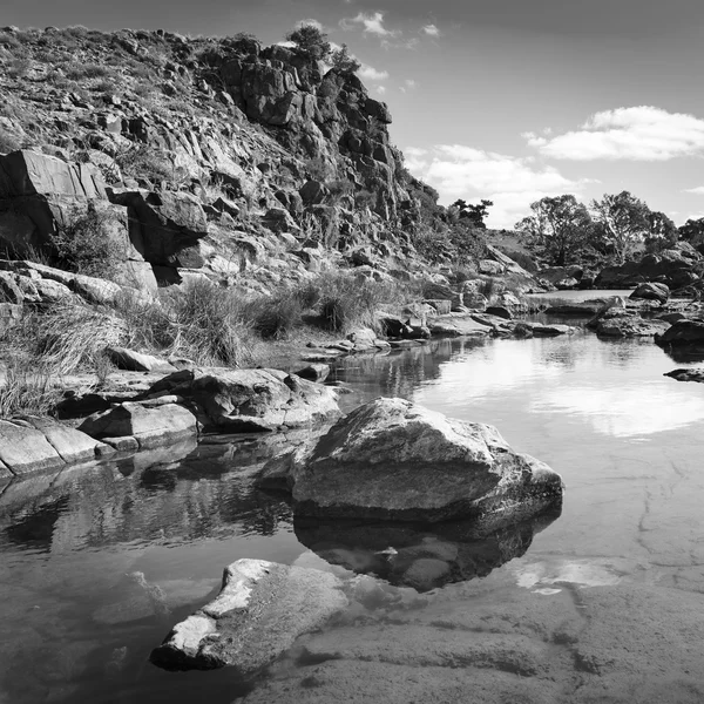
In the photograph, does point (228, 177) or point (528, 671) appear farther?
point (228, 177)

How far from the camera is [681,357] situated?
1642 cm

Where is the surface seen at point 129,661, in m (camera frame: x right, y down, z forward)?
(-1.15, 1.59, 3.38)

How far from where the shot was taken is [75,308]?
35.1 feet

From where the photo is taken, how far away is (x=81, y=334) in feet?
32.0

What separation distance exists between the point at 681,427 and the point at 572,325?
19092 mm

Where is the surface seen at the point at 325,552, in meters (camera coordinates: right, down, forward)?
(-0.19, 1.47, 4.81)

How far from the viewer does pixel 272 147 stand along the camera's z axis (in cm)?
4906

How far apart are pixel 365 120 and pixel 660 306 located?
37.2 m

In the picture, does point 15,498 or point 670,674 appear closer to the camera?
point 670,674

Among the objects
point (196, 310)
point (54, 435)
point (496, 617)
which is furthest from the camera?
point (196, 310)

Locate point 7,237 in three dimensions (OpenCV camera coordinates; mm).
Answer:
(-7297, -2424, 13875)

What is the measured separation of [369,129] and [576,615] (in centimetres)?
6236

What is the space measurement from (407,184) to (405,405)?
205 feet

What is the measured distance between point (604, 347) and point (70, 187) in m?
14.8

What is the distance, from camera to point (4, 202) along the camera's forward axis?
14.6m

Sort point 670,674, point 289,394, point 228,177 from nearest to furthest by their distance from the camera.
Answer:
point 670,674
point 289,394
point 228,177

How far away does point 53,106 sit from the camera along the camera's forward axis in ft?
105

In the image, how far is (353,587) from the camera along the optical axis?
420 cm

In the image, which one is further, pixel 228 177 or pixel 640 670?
pixel 228 177

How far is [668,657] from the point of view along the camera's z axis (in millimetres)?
3316

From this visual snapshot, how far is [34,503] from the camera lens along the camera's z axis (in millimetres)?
5883

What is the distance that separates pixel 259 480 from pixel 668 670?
4144 millimetres
